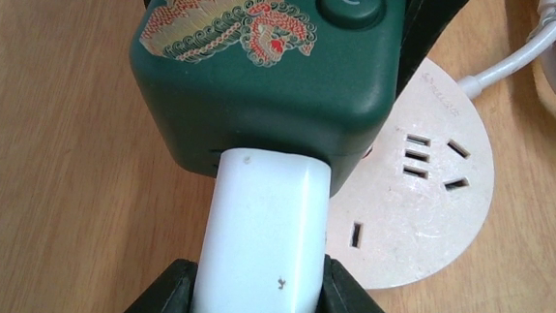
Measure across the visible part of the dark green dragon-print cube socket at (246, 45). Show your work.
Physical size: about 5.3 cm
Edge pixels: (138, 30), (397, 67)
Size in the image = sqrt((397 - 138)^2 + (67 - 30)^2) = 262 px
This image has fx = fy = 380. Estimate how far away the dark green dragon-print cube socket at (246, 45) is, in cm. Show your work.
Depth = focal length * physical size / size in the image = 380 * 5.3 / 262 = 7.7 cm
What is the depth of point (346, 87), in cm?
7.2
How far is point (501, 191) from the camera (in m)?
0.161
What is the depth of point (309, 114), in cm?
7.3
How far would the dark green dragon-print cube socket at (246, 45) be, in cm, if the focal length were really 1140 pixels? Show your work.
Depth = focal length * physical size / size in the image = 1140 * 5.3 / 262 = 23.1 cm
